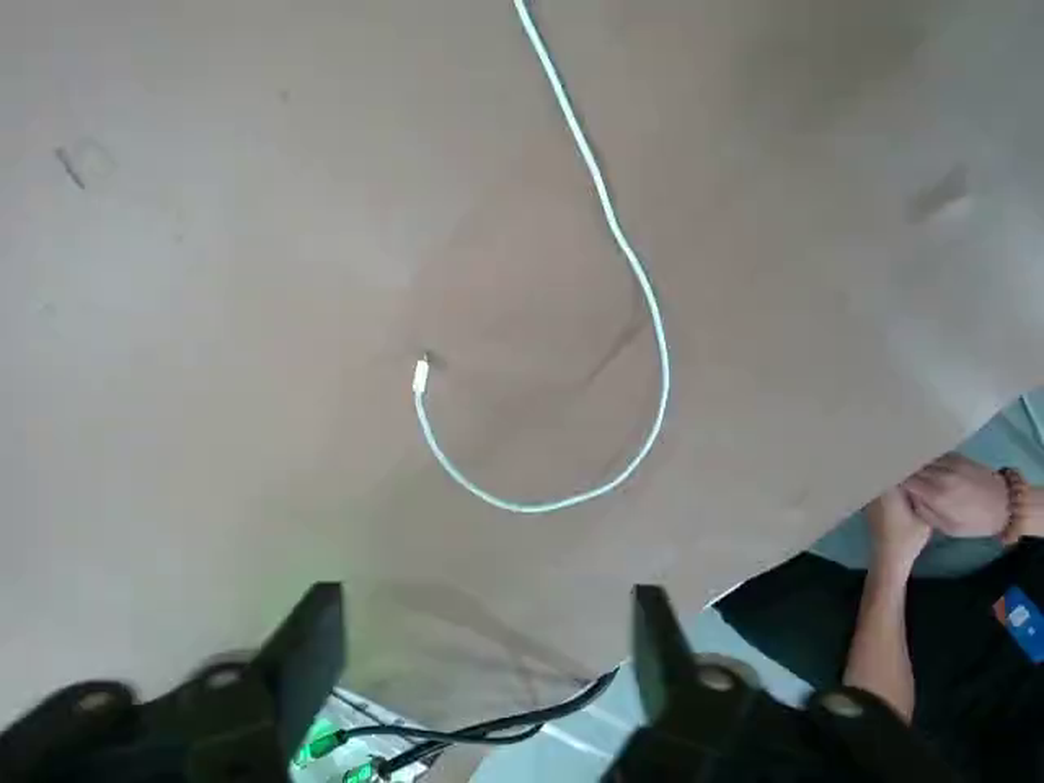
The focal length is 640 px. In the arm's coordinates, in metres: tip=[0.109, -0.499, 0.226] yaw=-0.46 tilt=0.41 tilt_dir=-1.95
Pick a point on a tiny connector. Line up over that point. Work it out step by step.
Tiny connector: pixel (421, 367)
Going straight down, the gripper lands at: (501, 280)
Error right in the picture ≈ -0.050 m
Error up in the picture ≈ -0.055 m
Picture right, in the arm's axes = (cos(yaw), sin(yaw)) = (cos(-0.46), sin(-0.46)) = (0.896, -0.444)
Picture up, in the arm's axes = (-sin(yaw), cos(yaw)) = (0.444, 0.896)
Move = error right × picture right + error up × picture up = -0.050 × (0.896, -0.444) + (-0.055) × (0.444, 0.896) = (-0.069, -0.027) m
Target = tip + move = (0.109, -0.499) + (-0.069, -0.027) = (0.040, -0.526) m
Length of the move = √((-0.069)² + (-0.027)²) = 0.074 m
Lined up already (within 0.02 m)? 0.074 ≥ 0.02, so no
